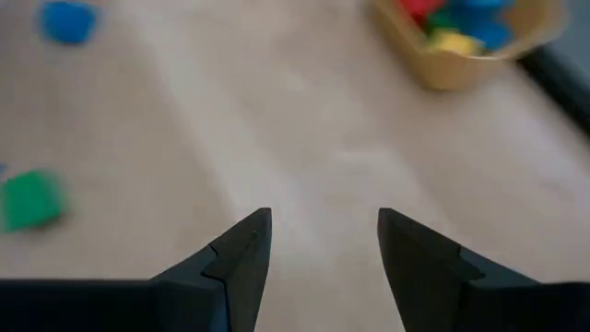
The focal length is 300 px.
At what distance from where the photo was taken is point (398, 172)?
24.6cm

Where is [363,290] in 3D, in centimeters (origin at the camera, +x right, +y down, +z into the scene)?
(4.9, 8.9, 21.6)

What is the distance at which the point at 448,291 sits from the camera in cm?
6.5

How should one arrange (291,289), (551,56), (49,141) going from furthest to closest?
(551,56)
(49,141)
(291,289)

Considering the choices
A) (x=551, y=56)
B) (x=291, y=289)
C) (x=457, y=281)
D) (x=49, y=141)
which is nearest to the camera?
(x=457, y=281)

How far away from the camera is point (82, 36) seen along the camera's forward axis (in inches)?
10.41

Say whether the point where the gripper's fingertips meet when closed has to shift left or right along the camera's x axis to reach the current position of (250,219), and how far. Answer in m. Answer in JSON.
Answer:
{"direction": "left", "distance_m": 0.025}

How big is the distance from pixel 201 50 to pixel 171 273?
0.26m

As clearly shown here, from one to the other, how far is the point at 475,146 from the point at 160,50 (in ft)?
0.96

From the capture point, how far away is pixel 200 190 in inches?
9.22

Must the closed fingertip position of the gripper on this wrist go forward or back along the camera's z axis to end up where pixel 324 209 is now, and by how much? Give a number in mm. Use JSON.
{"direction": "forward", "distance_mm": 125}

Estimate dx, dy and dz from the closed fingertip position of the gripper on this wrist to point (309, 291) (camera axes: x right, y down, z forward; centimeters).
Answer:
(-0.1, 7.1, 10.5)

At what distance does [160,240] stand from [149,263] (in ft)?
0.06

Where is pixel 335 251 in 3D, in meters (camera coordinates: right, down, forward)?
(0.030, 0.063, 0.224)

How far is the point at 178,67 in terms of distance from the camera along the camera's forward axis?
0.27 metres

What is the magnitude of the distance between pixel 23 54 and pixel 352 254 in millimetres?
332

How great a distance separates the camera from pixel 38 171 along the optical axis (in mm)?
212

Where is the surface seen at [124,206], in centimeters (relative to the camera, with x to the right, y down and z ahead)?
(-13.0, 3.0, 22.7)

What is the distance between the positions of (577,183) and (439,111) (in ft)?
0.42

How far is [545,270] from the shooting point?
0.23 m

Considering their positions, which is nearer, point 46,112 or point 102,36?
point 46,112

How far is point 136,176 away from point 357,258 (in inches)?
7.16

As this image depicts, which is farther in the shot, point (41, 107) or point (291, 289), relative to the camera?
point (41, 107)

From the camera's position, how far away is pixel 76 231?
22.0 cm

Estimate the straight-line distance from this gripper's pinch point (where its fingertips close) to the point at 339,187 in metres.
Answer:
0.13

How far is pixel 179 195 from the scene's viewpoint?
23.2cm
